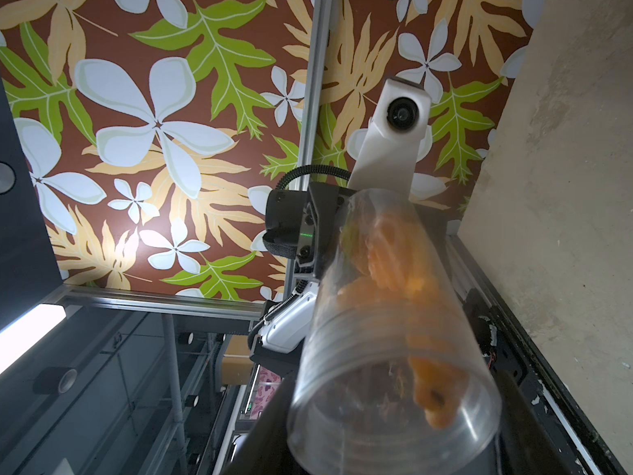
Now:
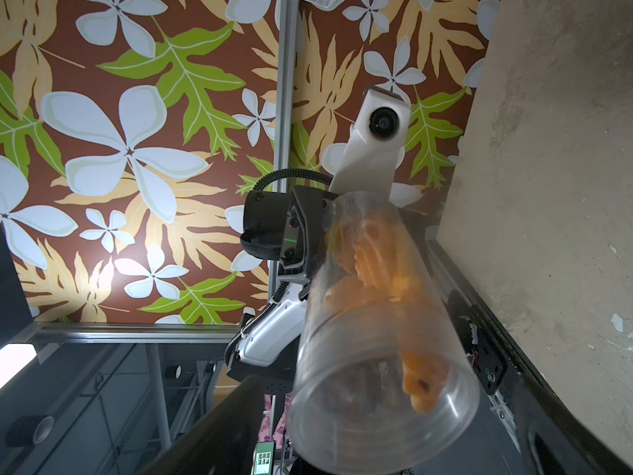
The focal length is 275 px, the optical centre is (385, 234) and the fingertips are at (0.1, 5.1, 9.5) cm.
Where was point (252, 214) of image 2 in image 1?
[274, 214]
